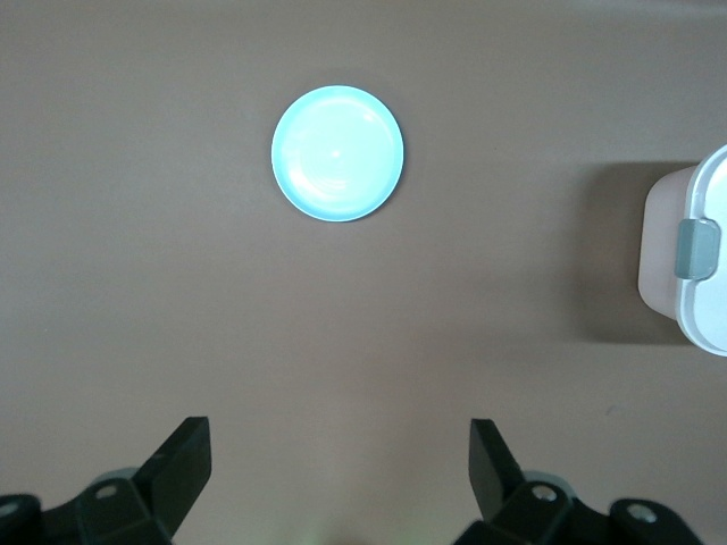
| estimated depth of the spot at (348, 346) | 26.2 inches |
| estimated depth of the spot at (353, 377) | 26.4 inches |
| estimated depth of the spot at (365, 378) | 26.4 inches |
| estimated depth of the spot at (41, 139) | 25.7 inches |
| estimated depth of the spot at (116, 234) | 26.2 inches |
